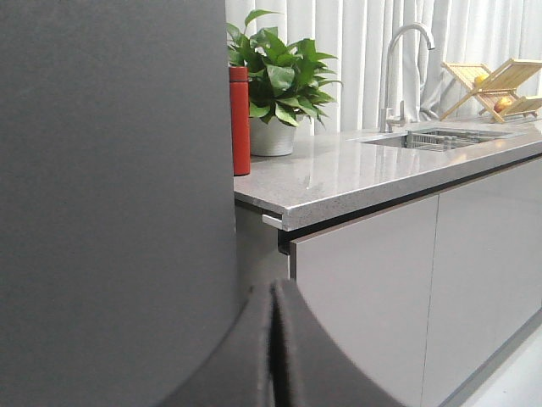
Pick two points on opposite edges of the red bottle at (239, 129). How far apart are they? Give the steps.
Physical size ≈ 23.6 cm
Edges: (238, 67), (241, 174)
Size in pixels = sqrt((241 - 238)^2 + (174 - 67)^2) = 107 px
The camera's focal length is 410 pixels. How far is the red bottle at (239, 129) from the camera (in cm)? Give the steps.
Depth = focal length * physical size / size in pixels = 410 * 23.6 / 107 = 90.4 cm
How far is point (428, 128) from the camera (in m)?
1.873
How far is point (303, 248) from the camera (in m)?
0.743
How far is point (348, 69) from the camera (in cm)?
172.0
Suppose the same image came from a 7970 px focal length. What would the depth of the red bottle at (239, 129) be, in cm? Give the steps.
Depth = focal length * physical size / size in pixels = 7970 * 23.6 / 107 = 1757.9 cm
